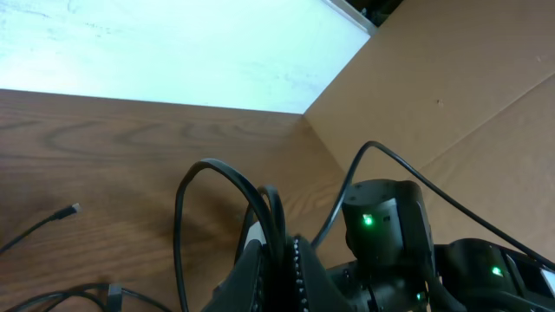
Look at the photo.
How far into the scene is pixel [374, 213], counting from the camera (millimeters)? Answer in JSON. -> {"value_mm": 228}
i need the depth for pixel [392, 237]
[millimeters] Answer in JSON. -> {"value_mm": 228}
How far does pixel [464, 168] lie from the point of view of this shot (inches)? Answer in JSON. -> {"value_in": 29.9}
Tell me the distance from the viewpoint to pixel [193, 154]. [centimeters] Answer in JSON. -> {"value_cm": 58.9}
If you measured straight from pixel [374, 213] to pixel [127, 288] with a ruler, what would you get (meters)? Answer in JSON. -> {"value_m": 0.329}
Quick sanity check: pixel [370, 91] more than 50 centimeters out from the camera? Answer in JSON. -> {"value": true}
